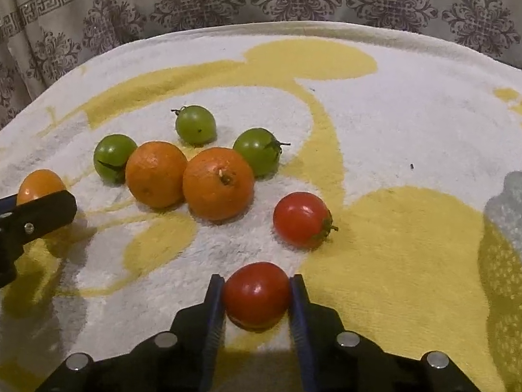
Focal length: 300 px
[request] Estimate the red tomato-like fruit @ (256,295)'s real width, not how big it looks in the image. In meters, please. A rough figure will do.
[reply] About 0.03 meters.
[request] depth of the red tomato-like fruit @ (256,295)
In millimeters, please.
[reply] About 109 millimeters.
